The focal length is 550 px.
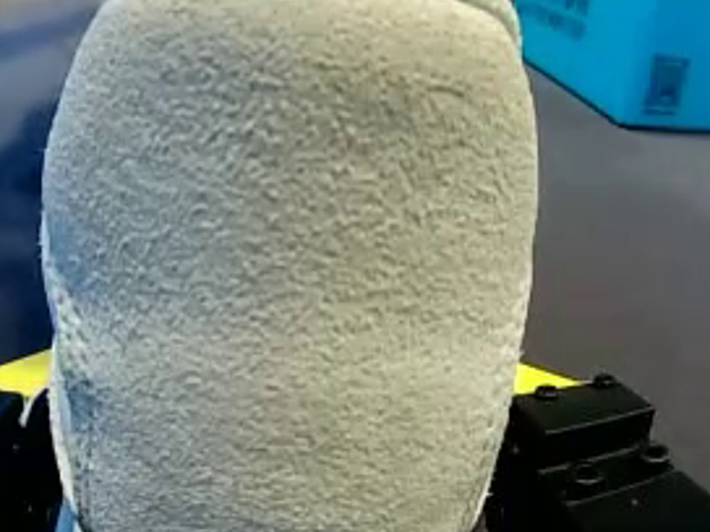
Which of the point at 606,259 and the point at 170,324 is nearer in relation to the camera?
the point at 170,324

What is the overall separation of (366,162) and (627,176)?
307 millimetres

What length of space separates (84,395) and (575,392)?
7.8cm

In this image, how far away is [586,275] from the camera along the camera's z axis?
223 mm

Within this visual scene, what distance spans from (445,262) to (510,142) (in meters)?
0.018

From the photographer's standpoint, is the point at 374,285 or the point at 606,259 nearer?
the point at 374,285

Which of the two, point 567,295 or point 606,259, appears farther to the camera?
point 606,259

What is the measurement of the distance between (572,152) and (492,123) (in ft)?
0.990

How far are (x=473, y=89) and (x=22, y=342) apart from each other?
15.6 cm

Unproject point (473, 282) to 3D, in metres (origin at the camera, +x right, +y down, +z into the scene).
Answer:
(0.015, 0.003, 0.070)

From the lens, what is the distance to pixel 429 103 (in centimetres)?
6.3

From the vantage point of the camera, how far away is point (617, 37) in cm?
37.6

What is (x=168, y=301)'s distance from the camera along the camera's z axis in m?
0.062

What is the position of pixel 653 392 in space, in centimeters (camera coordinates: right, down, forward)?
(10.4, 4.8, 16.8)

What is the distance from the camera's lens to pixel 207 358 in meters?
0.062

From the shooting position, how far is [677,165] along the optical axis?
33.8cm

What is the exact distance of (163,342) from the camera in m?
0.063

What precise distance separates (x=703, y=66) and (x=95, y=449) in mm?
479

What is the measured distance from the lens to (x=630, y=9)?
0.351 m

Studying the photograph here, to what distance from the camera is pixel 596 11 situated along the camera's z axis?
15.59 inches

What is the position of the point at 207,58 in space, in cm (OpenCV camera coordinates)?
(-1.7, -2.4, 5.8)

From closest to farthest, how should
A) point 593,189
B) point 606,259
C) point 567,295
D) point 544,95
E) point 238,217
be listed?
point 238,217 < point 567,295 < point 606,259 < point 593,189 < point 544,95

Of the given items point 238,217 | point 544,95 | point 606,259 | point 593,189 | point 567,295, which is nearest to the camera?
point 238,217
